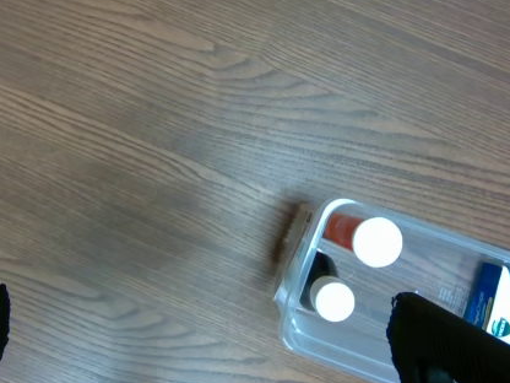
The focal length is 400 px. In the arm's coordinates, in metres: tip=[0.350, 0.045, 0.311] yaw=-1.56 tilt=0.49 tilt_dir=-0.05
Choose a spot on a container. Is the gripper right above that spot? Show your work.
Container: at (437, 264)
Going straight down, the gripper lands at: (185, 208)
Error right in the image ≈ 0.266 m
Error up in the image ≈ -0.057 m
Image right, in the arm's axes = (cos(yaw), sin(yaw)) = (cos(-1.56), sin(-1.56)) = (0.011, -1.000)
Image up, in the arm's axes = (-sin(yaw), cos(yaw)) = (1.000, 0.011)
Move = error right × image right + error up × image up = 0.266 × (0.011, -1.000) + (-0.057) × (1.000, 0.011) = (-0.054, -0.267) m
Goal = tip + move = (0.350, 0.045) + (-0.054, -0.267) = (0.296, -0.222) m
Length of the move = √((-0.054)² + (-0.267)²) = 0.272 m
Lined up (within 0.02 m)? 0.272 ≥ 0.02, so no
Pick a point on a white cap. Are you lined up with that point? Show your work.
White cap: at (376, 239)
Going straight down, the gripper lands at: (185, 208)
Error right in the image ≈ 0.132 m
Error up in the image ≈ -0.010 m
Image right, in the arm's axes = (cos(yaw), sin(yaw)) = (cos(-1.56), sin(-1.56)) = (0.011, -1.000)
Image up, in the arm's axes = (-sin(yaw), cos(yaw)) = (1.000, 0.011)
Move = error right × image right + error up × image up = 0.132 × (0.011, -1.000) + (-0.010) × (1.000, 0.011) = (-0.009, -0.132) m
Goal = tip + move = (0.350, 0.045) + (-0.009, -0.132) = (0.341, -0.087) m
Length of the move = √((-0.009)² + (-0.132)²) = 0.132 m
Lined up (within 0.02 m)? 0.132 ≥ 0.02, so no
